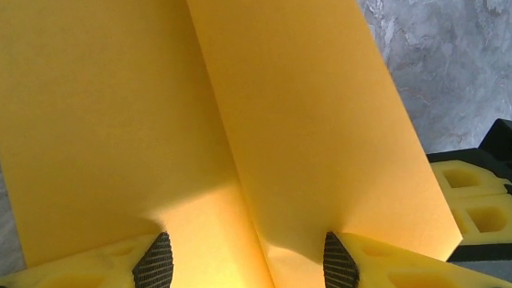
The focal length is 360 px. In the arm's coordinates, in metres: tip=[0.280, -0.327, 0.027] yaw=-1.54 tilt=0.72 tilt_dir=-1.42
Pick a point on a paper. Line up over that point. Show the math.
Paper: at (219, 80)
Going straight down, the gripper lands at: (224, 235)
Gap right in the picture ~ -0.003 m
Gap up in the picture ~ 0.045 m
Picture right, in the arm's axes = (cos(yaw), sin(yaw)) = (cos(-1.54), sin(-1.54)) = (0.031, -1.000)
Picture up, in the arm's axes = (-sin(yaw), cos(yaw)) = (1.000, 0.031)
Move = gap right * picture right + gap up * picture up = -0.003 * (0.031, -1.000) + 0.045 * (1.000, 0.031) = (0.045, 0.004) m
Goal = tip + move = (0.280, -0.327) + (0.045, 0.004) = (0.325, -0.323) m
Distance to move = sqrt(0.045**2 + 0.004**2) = 0.045 m
Already lined up (within 0.02 m)? 0.045 >= 0.02, so no
